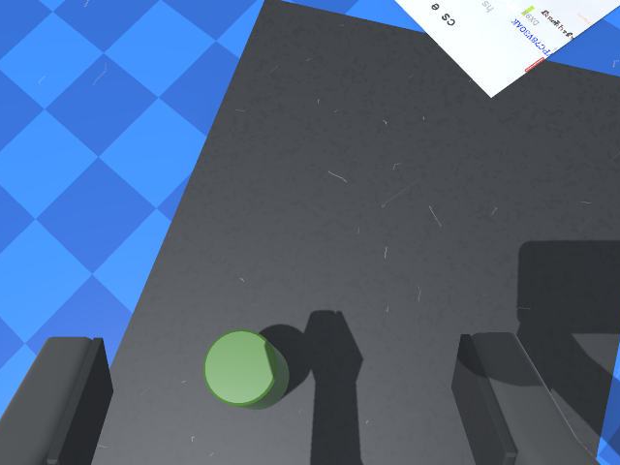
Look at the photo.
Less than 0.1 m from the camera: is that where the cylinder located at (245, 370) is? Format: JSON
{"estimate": false}
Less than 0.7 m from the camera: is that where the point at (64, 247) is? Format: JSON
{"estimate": true}
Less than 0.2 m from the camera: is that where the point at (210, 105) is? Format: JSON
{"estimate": false}
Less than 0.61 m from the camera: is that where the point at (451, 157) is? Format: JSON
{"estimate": true}
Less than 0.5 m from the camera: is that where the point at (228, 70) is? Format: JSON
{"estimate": true}
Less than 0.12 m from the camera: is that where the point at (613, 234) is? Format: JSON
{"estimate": false}
